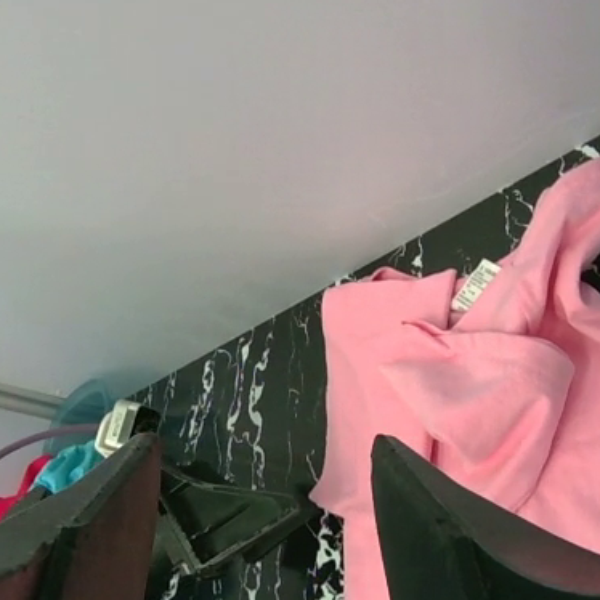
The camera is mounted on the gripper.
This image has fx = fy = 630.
Sweeping sideways from the photo's centre, which direction gets you to the edge without ever passing the tiny white neck tag located at x=486, y=270, left or right?
left
Say the cloth located at x=518, y=390 is blown rightward. Does it drift toward the edge or the middle of the image?
the edge
